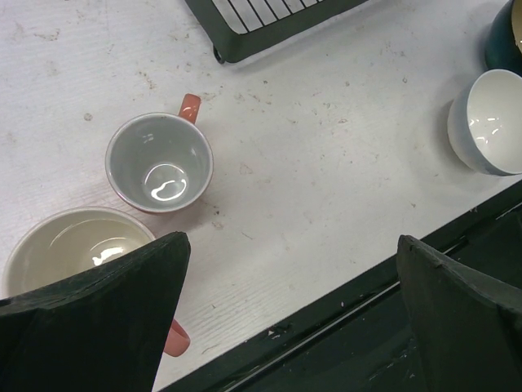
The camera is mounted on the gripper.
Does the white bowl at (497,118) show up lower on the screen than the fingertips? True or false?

false

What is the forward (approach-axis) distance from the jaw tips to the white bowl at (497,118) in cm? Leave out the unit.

26.6

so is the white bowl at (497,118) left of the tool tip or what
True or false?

false

